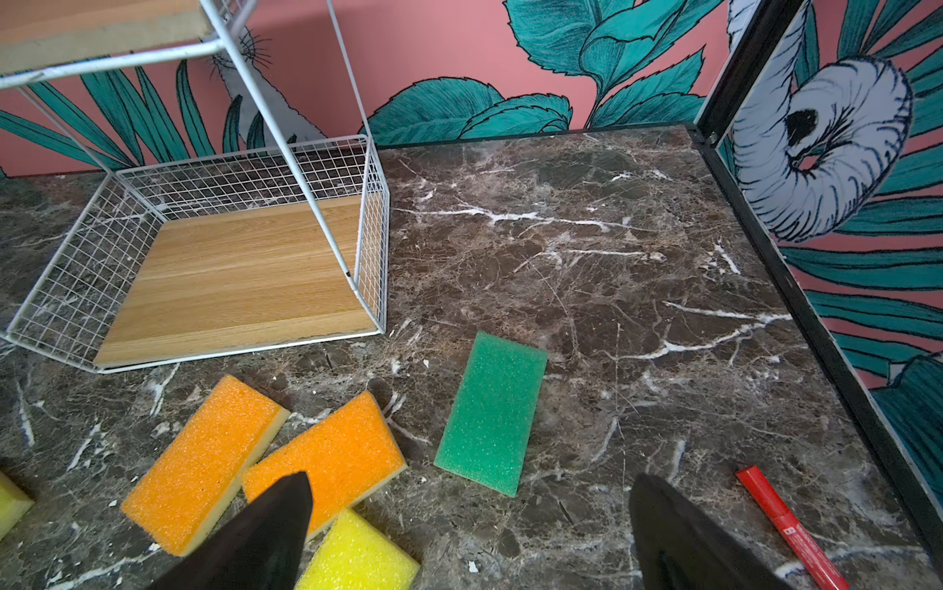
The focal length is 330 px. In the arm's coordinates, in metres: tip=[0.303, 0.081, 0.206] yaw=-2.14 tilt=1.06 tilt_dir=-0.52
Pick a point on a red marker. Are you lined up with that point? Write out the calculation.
Red marker: pixel (786, 526)
Going straight down, the gripper lands at: (486, 525)
Error right in the image ≈ 0.213 m
Error up in the image ≈ -0.004 m
Image right, in the arm's axes = (cos(yaw), sin(yaw)) = (cos(-2.14), sin(-2.14)) = (-0.539, -0.842)
Image up, in the arm's axes = (-sin(yaw), cos(yaw)) = (0.842, -0.539)
Move = error right × image right + error up × image up = 0.213 × (-0.539, -0.842) + (-0.004) × (0.842, -0.539) = (-0.118, -0.177) m
Target = tip + move = (0.303, 0.081) + (-0.118, -0.177) = (0.185, -0.096) m
Length of the move = √((-0.118)² + (-0.177)²) = 0.213 m
Lined up (within 0.02 m)? 0.213 ≥ 0.02, so no
